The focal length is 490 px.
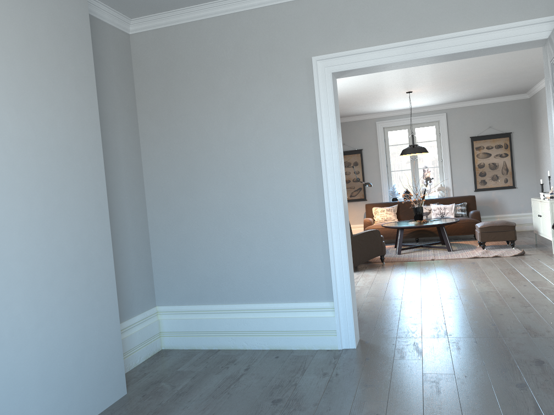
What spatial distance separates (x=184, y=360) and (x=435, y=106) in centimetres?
826

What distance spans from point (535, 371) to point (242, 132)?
258 cm

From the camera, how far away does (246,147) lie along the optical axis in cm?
383

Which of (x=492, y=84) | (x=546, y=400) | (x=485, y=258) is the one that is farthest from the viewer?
(x=492, y=84)

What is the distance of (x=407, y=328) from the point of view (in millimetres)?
4040

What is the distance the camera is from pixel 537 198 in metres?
7.58

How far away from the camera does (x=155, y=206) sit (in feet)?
13.4

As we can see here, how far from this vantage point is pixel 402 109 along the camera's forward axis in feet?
33.8

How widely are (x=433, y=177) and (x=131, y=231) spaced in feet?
26.1

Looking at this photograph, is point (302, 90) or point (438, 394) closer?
point (438, 394)

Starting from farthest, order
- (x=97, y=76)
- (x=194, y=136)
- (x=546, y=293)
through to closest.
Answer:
1. (x=546, y=293)
2. (x=194, y=136)
3. (x=97, y=76)

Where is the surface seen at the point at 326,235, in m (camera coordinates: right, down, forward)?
(0.37, 0.21, 3.69)

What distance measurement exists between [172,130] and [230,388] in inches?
81.9

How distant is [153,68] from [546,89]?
2.98m

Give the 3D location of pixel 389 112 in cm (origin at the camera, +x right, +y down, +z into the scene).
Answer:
(241, -203, 1045)

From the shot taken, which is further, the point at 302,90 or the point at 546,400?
the point at 302,90

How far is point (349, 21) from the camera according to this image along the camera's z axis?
356cm

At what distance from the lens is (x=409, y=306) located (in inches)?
187

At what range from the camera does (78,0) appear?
9.94ft

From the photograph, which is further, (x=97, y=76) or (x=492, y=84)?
(x=492, y=84)

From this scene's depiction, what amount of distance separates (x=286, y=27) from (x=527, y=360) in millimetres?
2862

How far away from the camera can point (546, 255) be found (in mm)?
6837

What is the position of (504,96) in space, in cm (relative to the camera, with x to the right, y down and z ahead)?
(457, -223, 979)
